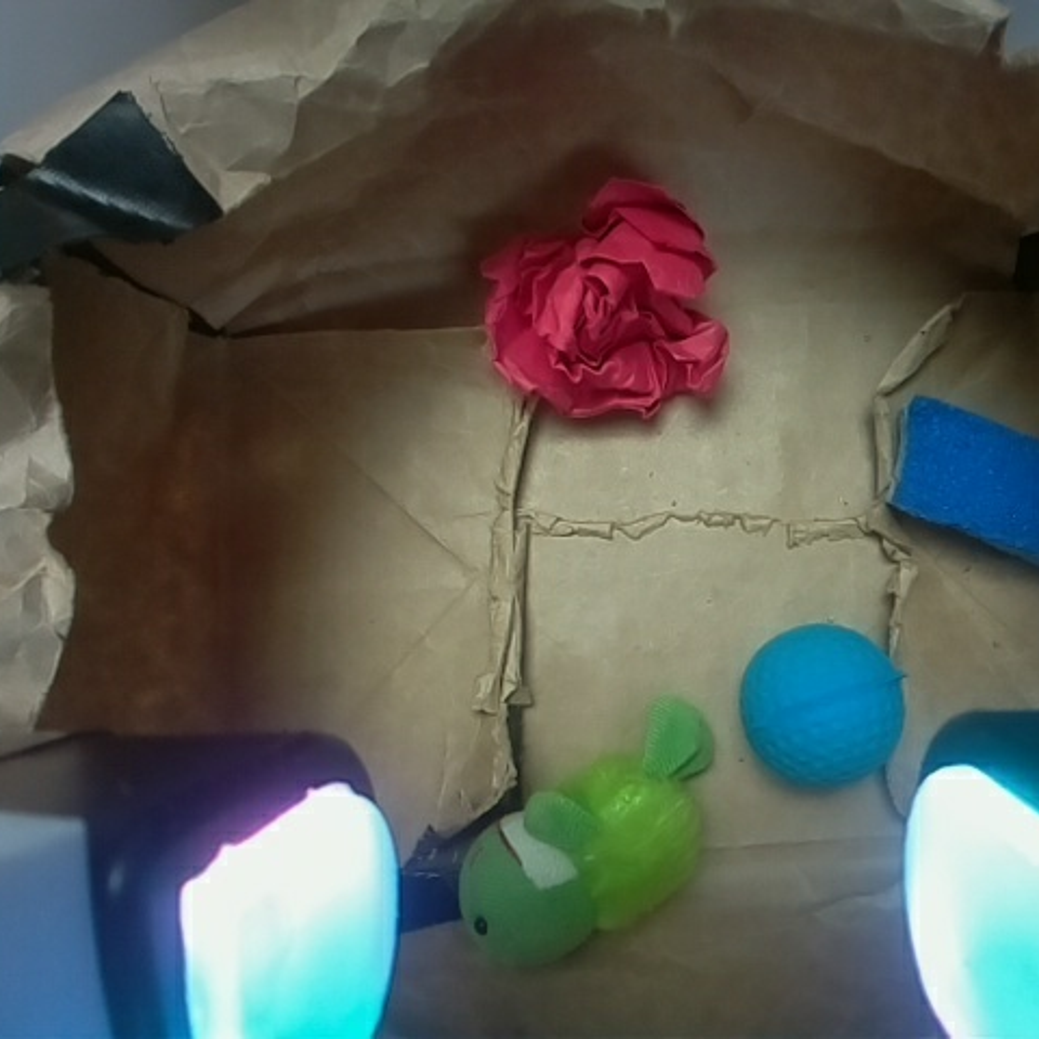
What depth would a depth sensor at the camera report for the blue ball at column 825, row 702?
6.5 in.
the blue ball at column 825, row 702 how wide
1.5 in.
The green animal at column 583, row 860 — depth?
6.3 in.
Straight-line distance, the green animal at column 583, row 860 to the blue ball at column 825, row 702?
2.6 in.
